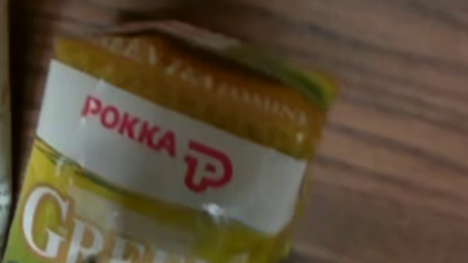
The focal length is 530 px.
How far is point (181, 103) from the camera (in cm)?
9.6
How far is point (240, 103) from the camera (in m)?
0.095
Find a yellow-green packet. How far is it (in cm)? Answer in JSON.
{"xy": [180, 124], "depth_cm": 9.6}
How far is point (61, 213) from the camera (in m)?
0.107
